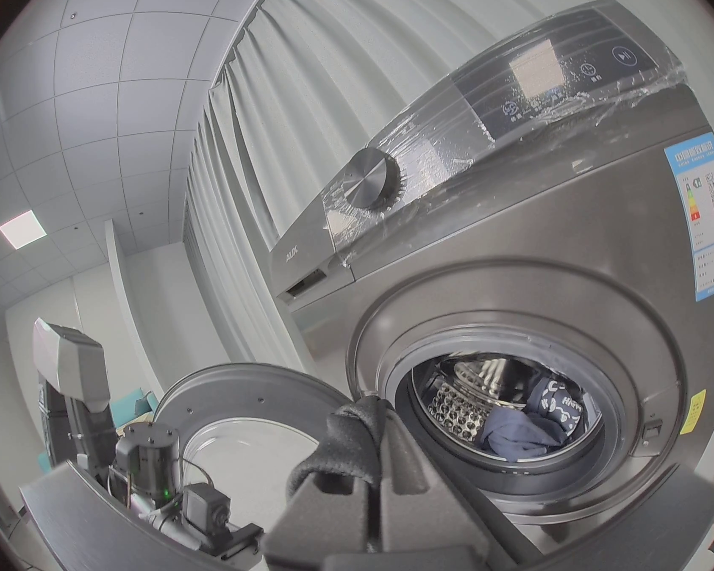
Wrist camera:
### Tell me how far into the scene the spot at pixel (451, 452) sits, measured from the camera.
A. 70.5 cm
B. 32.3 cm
B

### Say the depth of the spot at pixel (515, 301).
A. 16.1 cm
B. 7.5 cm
A

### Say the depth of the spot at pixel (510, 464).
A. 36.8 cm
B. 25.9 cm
B

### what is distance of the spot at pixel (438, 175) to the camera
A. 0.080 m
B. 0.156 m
B

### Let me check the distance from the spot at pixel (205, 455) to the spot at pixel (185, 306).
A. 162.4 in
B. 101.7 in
A

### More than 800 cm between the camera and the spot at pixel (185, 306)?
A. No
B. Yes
A

